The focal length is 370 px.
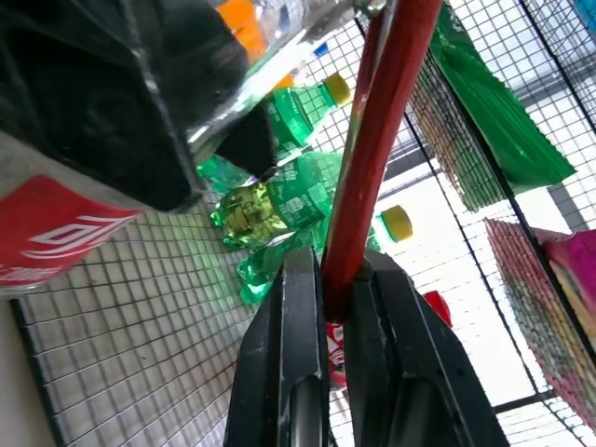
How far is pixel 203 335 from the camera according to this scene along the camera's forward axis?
257 millimetres

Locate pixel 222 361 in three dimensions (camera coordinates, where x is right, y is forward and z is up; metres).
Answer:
(-0.051, 0.264, -0.100)

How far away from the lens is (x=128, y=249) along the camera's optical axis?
224mm

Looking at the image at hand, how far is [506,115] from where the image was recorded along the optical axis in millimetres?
174

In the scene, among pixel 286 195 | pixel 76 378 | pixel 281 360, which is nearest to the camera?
pixel 281 360

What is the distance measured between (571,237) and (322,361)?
160 millimetres

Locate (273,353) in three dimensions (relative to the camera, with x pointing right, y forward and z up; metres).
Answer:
(-0.003, 0.063, -0.022)

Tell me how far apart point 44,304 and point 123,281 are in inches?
2.02

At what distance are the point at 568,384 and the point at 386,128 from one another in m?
0.28

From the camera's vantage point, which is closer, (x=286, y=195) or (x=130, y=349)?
(x=130, y=349)

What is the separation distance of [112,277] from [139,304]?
23mm

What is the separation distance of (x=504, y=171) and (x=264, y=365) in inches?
6.68

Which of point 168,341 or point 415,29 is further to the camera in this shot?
point 168,341

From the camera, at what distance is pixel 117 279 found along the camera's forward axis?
20.6cm

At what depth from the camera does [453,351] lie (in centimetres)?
6.4

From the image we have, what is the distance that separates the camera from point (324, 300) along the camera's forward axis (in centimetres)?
8.1

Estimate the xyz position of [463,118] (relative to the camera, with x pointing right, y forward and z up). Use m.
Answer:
(0.089, 0.191, 0.054)

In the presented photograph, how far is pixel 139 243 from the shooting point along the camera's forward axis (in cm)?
23.5

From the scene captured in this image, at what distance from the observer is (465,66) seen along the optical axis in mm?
180

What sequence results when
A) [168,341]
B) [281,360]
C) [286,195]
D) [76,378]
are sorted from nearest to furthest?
[281,360] < [76,378] < [168,341] < [286,195]

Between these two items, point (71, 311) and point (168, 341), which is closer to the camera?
point (71, 311)

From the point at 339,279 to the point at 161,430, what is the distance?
164 millimetres

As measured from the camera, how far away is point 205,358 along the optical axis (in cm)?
24.8
